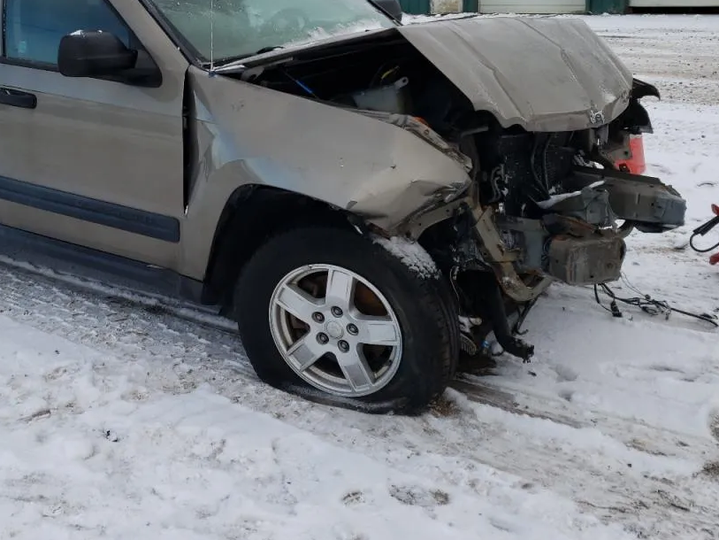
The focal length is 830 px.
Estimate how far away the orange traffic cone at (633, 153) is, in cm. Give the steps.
Edges: (633, 135), (633, 174)
Real size: about 25.4 cm
Apparent size = 174 - 135 = 39 px
Distance = focal length * real size / apparent size = 830 * 25.4 / 39 = 540.6 cm
